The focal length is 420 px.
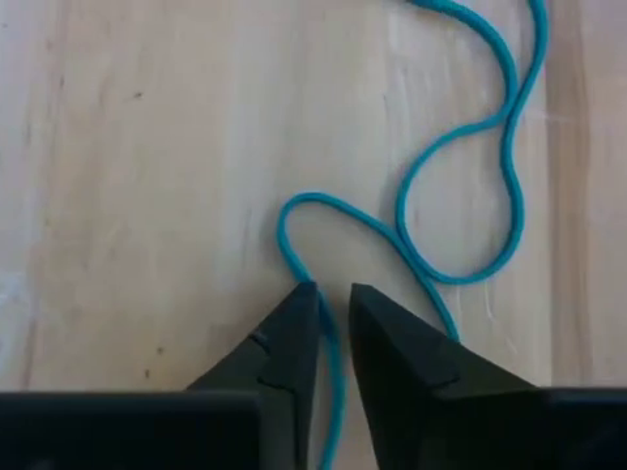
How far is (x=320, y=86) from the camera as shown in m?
0.111

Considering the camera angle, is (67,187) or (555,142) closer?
(67,187)

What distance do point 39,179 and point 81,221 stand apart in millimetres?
15

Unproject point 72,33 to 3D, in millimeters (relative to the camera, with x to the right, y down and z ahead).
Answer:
(-61, -51, 104)

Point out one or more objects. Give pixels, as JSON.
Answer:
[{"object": "teal band", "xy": [324, 307]}]

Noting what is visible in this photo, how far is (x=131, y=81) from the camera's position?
0.342 ft

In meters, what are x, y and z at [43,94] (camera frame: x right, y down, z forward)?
(-0.066, -0.035, 0.101)

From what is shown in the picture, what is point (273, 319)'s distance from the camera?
0.271 ft

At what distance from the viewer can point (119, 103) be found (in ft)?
0.339

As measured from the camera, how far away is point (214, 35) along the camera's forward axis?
0.108m

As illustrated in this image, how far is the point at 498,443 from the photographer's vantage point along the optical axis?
0.046 metres

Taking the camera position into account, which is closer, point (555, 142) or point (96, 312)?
point (96, 312)

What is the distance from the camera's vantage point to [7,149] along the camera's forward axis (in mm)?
100

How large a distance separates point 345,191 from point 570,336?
0.243 feet

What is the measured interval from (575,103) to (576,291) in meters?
0.053

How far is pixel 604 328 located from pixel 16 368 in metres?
0.151

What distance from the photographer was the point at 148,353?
9.9 centimetres
